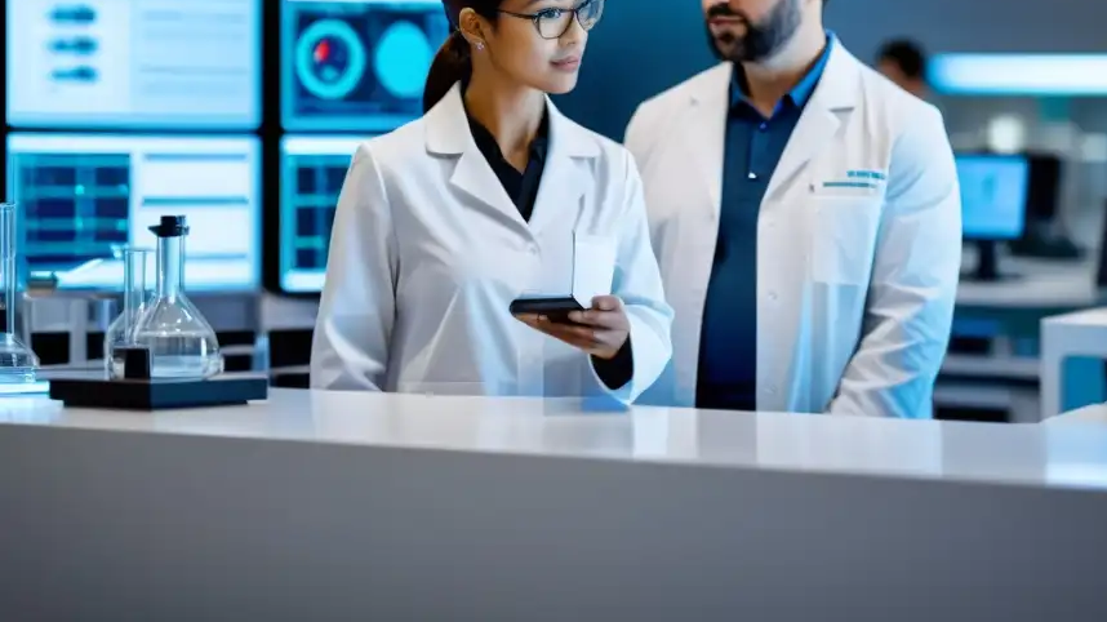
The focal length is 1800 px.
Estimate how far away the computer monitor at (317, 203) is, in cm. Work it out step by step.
Edge pixels: (319, 135), (317, 293)
Actual size ≈ 33.9 cm
Apparent size = √((319 - 317)² + (293 - 135)²) = 158 px
Depth = focal length · actual size / apparent size = 1800 · 33.9 / 158 = 386.2 cm
